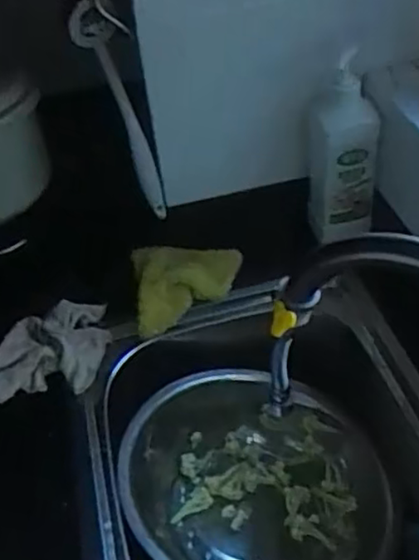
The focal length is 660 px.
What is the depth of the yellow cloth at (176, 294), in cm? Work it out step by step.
Edge pixels: (131, 259), (243, 259)
Physical size ~ 15.5 cm
Size in pixels = 243 - 131 = 112 px
Depth = focal length * physical size / size in pixels = 660 * 15.5 / 112 = 91.3 cm
